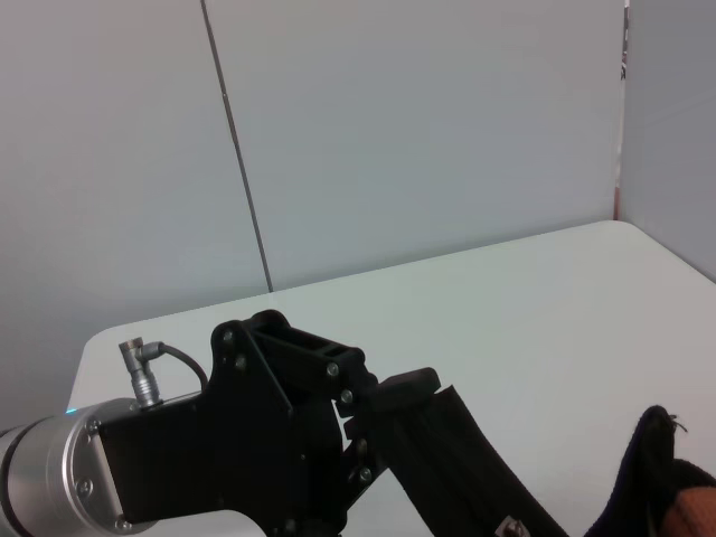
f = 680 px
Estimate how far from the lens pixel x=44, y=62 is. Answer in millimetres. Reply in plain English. In camera coordinates, pixel x=44, y=62 has a depth of 578 mm.
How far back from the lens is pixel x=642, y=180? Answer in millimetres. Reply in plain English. In camera coordinates, pixel x=642, y=180 has a depth of 689 mm.
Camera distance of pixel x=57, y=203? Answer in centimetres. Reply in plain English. The distance from the camera to pixel x=57, y=203 is 63.3 cm.
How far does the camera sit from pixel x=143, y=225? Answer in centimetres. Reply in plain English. From where the picture was taken, pixel x=143, y=225 is about 65.6 cm away.
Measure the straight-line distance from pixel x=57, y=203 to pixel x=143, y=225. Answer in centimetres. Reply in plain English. The distance separating pixel x=57, y=203 and pixel x=143, y=225 is roughly 7.7 cm.
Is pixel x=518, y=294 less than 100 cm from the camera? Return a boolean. True
